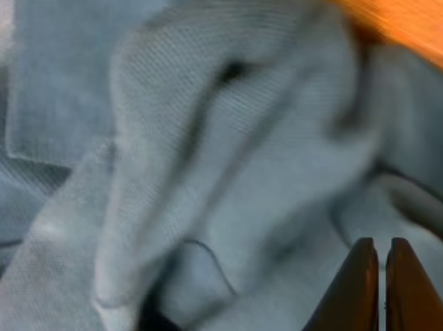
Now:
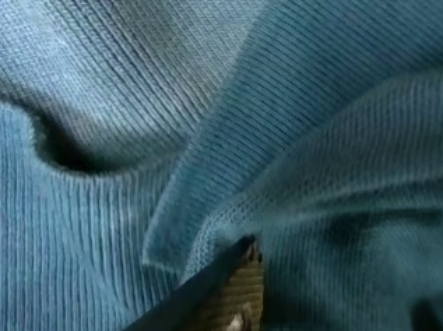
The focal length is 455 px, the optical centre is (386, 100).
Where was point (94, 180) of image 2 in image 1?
moved
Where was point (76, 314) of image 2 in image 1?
out of view
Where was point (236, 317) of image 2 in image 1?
on the gripper
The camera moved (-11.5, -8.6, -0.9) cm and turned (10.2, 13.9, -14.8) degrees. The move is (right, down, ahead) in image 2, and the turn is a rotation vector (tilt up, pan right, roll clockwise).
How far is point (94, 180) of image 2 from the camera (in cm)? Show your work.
In image 1: it moved, so can't triangulate
Depth by eye ≈ 9.3 cm
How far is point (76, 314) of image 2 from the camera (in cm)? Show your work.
In image 1: out of view, so can't triangulate
Depth by eye ≈ 10.3 cm
